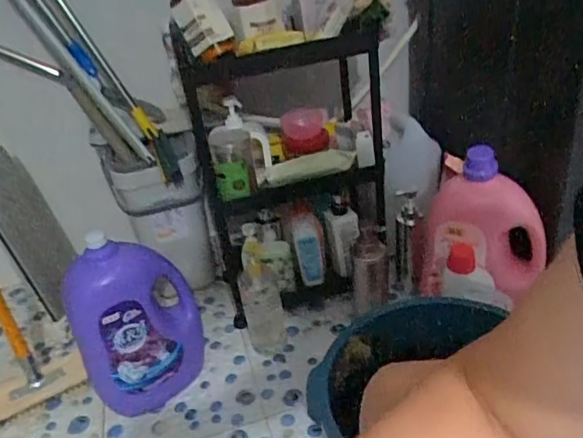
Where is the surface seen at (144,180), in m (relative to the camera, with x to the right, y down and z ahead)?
(-0.311, -0.082, 1.142)

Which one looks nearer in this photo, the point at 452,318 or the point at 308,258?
the point at 452,318

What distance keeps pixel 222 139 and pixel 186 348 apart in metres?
0.407

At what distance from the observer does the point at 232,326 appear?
116.3cm

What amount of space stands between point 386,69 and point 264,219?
479 mm

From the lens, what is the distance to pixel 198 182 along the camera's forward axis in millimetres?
1244

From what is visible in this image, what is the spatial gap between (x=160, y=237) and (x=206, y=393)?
0.367m

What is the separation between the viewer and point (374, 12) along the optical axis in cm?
96.8

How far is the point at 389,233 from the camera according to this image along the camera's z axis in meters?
1.154

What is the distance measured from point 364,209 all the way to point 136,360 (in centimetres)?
56.6

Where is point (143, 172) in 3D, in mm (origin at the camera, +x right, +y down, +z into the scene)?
(-312, -97, 1136)

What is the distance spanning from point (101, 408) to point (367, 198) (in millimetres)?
681

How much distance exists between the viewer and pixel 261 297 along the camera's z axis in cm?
103.2

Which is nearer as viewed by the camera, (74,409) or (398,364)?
(398,364)

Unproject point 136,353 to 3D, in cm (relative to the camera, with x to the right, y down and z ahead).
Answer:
(-26.9, 23.4, 94.0)

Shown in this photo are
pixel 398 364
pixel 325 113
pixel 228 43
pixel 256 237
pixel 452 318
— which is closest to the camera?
pixel 398 364

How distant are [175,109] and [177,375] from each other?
0.637 m

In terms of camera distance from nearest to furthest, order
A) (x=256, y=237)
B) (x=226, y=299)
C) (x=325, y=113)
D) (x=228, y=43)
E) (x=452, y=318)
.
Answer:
(x=452, y=318) → (x=228, y=43) → (x=256, y=237) → (x=226, y=299) → (x=325, y=113)

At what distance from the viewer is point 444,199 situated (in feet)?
3.328

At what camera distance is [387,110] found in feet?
4.240

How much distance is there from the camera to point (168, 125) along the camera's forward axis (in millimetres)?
1365

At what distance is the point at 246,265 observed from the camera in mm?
1040
